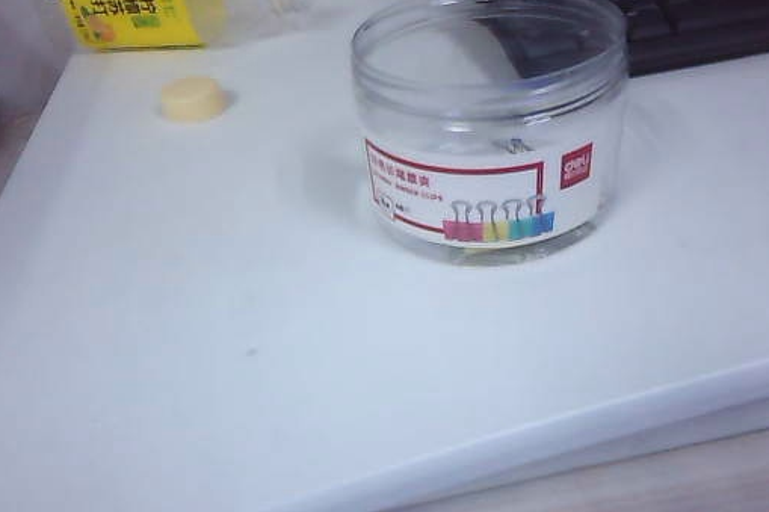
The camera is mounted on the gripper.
**Were the photo printed and hung upside down on a wall, which of the small round yellowish cap at (194, 97) or the yellow-labelled plastic bottle at (112, 3) would be seen nearer the ceiling? Return JSON.**
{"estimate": "the small round yellowish cap"}

**Swinging the camera left or right would put the yellow-labelled plastic bottle at (112, 3) farther from the centre of view. Which is it? Return JSON.**
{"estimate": "right"}

**Sliding the camera sideways to get the yellow-labelled plastic bottle at (112, 3) out of the shot quickest, which way should it move, left or right? Return JSON.**
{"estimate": "right"}

